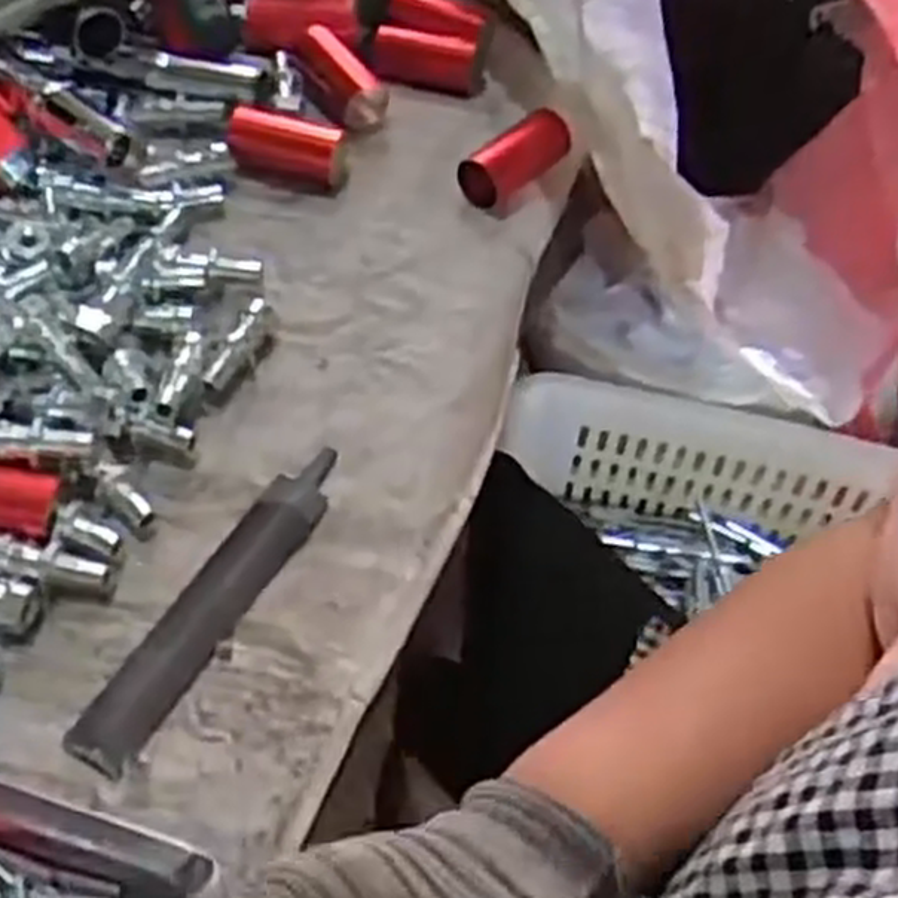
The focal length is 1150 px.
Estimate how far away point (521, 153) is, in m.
0.60
